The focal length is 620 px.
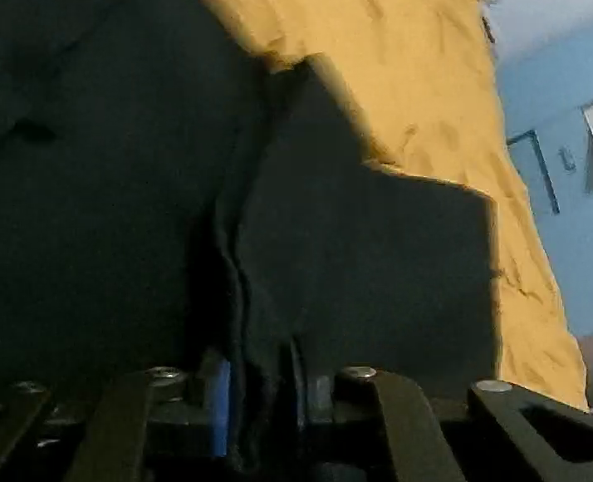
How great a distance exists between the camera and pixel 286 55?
310 mm

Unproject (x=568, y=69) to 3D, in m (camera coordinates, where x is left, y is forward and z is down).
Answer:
(-1.028, 2.119, -0.627)

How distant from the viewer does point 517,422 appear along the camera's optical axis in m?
0.08

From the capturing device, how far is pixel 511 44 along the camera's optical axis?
90.08 inches

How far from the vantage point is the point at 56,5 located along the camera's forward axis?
6.27 inches

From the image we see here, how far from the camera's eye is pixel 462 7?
996 millimetres

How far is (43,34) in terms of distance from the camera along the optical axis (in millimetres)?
153

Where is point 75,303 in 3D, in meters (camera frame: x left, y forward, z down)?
(0.052, 0.140, 0.015)

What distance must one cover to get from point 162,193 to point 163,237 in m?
0.01

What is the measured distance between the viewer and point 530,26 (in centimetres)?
222.2

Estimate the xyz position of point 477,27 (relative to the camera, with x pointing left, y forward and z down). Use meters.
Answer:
(-0.338, 1.072, -0.390)

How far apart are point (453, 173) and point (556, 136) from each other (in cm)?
173.6

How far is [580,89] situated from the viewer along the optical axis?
203.2 cm

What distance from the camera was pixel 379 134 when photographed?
366 millimetres

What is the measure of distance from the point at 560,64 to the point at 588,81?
183 millimetres
